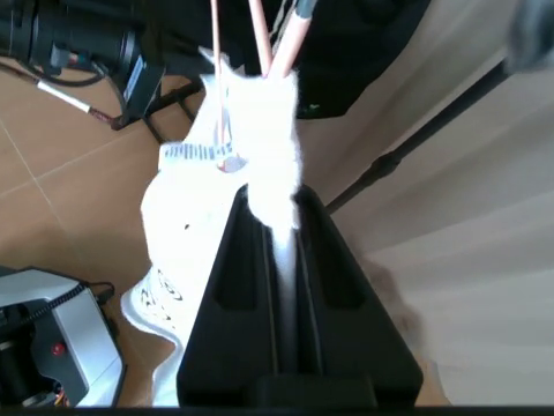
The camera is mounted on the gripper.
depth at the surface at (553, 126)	650 mm.
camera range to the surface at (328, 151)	1167 mm.
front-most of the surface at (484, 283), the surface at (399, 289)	The surface at (484, 283).
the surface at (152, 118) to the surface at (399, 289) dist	1068 mm.
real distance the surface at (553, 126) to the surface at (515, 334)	561 mm.
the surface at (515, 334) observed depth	956 mm.
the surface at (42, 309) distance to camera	866 mm.
